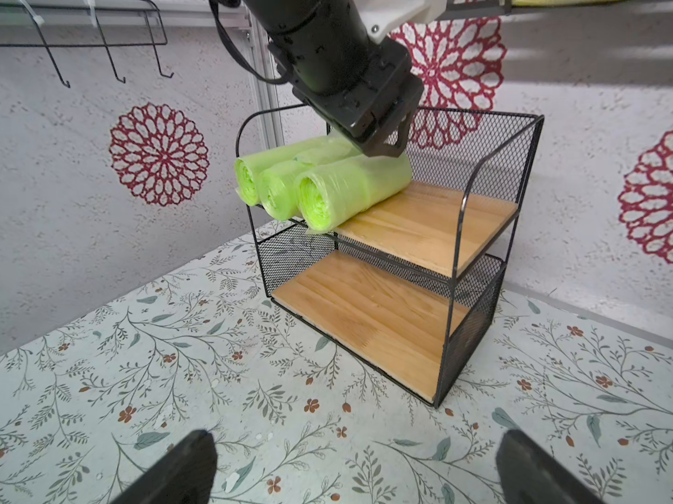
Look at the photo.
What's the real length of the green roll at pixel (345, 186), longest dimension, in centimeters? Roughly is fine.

14 centimeters

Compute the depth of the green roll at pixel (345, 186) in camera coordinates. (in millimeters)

302 millimeters

